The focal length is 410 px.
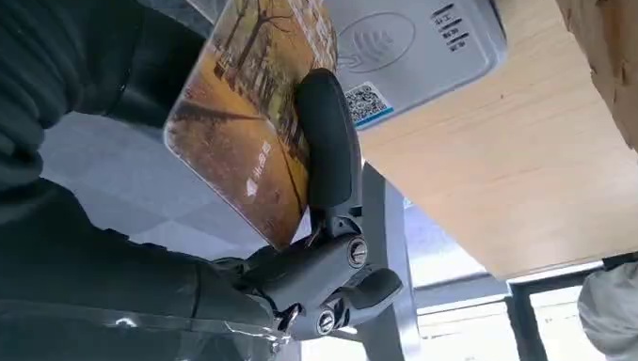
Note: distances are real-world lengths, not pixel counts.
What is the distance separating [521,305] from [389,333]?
2.484 m

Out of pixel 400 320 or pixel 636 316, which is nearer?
pixel 636 316

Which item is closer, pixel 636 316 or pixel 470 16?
pixel 470 16

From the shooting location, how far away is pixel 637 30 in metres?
0.092

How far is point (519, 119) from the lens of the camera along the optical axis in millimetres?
255

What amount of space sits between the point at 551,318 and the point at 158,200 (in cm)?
297.7

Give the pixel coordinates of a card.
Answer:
[247,108]

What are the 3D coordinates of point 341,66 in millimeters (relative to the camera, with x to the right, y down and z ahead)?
(9, -48, 168)

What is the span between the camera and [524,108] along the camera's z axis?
0.245m

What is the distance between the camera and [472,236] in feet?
1.383

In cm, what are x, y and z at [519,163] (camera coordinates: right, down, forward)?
(15.0, -1.3, 29.9)

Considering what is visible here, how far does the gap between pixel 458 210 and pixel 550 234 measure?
0.142m

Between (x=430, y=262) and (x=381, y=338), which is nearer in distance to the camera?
(x=381, y=338)

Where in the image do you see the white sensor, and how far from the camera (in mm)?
(398, 33), 156 mm

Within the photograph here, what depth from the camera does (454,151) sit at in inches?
11.09

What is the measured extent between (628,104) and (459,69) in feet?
0.232

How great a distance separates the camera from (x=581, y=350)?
114.54 inches

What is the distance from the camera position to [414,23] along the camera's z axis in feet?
0.501

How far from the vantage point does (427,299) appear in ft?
10.630
